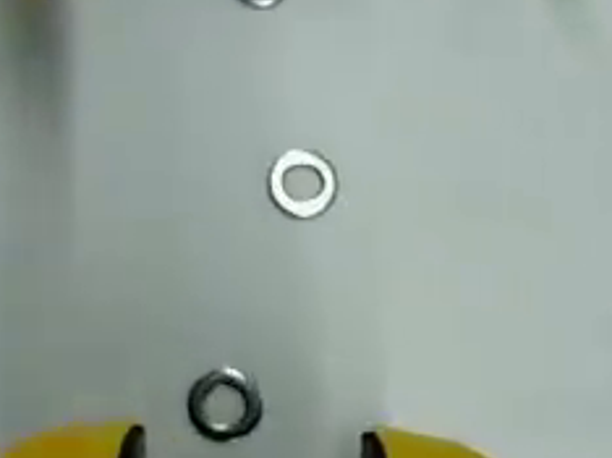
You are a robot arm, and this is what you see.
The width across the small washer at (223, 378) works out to 1.9 centimeters.
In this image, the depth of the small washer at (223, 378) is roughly 13.8 centimeters.
